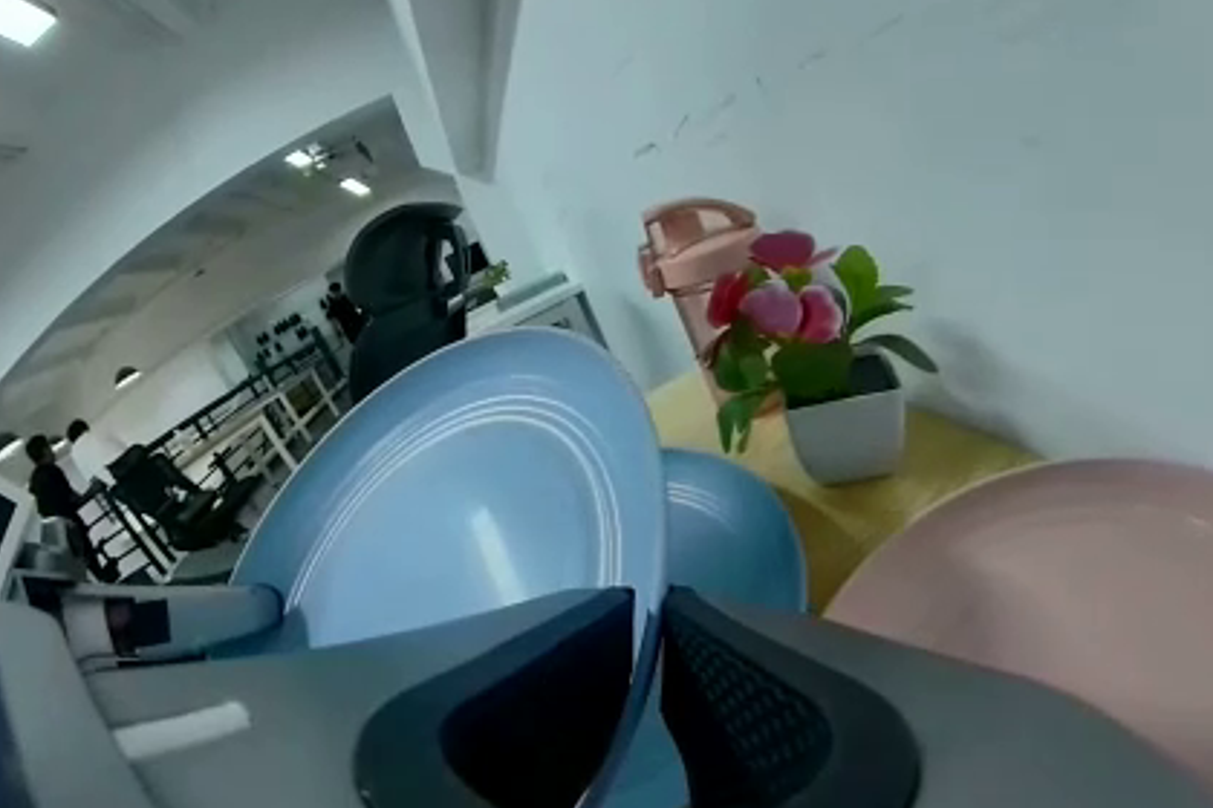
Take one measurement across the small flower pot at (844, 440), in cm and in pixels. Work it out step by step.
Physical size ~ 6.4 cm
Opposite edges: (799, 452), (902, 401)
Size in the image = sqrt((902 - 799)**2 + (452 - 401)**2) = 115 px
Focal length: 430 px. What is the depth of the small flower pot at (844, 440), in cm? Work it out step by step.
Distance from the camera = focal length * physical size / size in the image = 430 * 6.4 / 115 = 23.9 cm
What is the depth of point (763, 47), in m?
0.253
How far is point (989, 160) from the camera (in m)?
0.166
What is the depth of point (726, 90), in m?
0.311
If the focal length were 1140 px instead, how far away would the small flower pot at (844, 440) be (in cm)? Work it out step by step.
Distance from the camera = focal length * physical size / size in the image = 1140 * 6.4 / 115 = 63.4 cm
